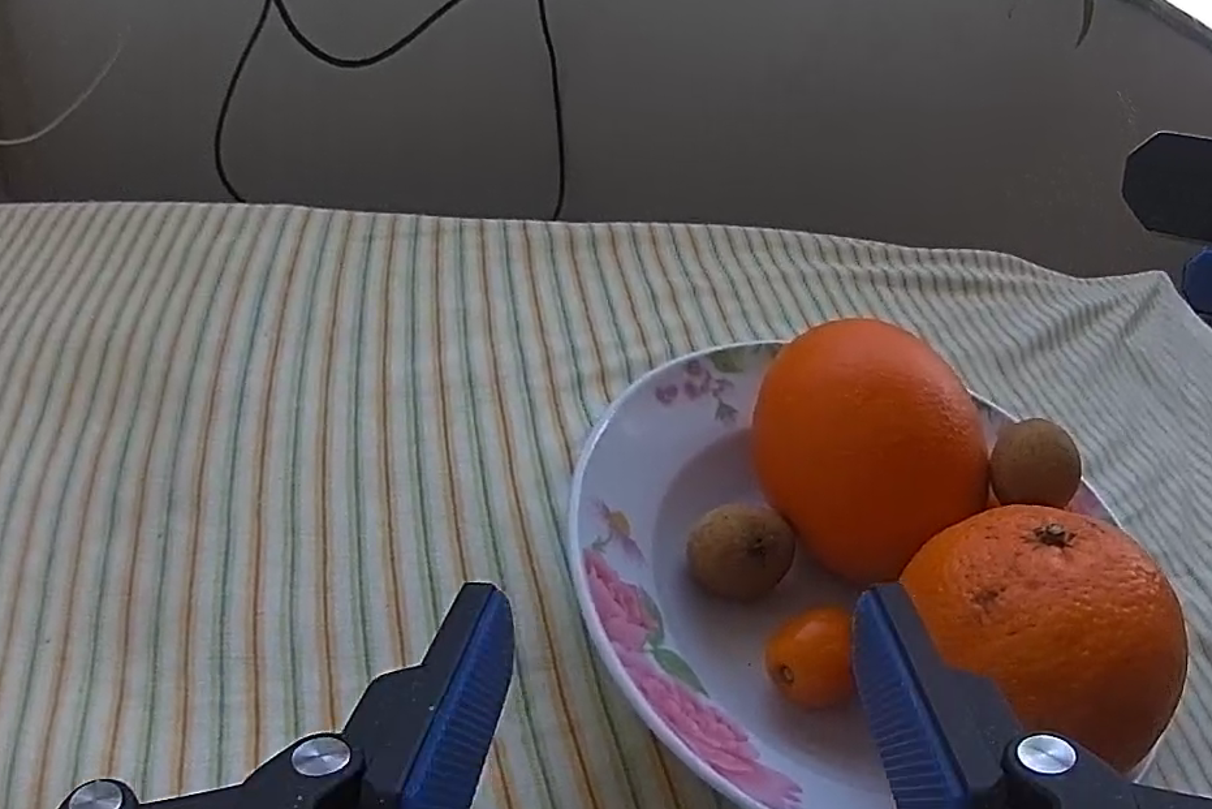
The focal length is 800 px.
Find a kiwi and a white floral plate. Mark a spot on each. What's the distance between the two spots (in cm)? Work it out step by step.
Kiwi: at (738, 549), depth ≈ 20.4 cm
White floral plate: at (667, 454), depth ≈ 22.9 cm
Difference across the image ≈ 3.0 cm
Depth difference = 22.9 - 20.4 = 2.5 cm
Distance = sqrt(difference across the image^2 + depth difference^2) = sqrt(3.0^2 + 2.5^2) = 3.9 cm
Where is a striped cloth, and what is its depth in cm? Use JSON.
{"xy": [203, 460], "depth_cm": 20.8}
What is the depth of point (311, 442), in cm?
22.6
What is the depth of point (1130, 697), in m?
0.14
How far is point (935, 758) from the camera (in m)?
0.08
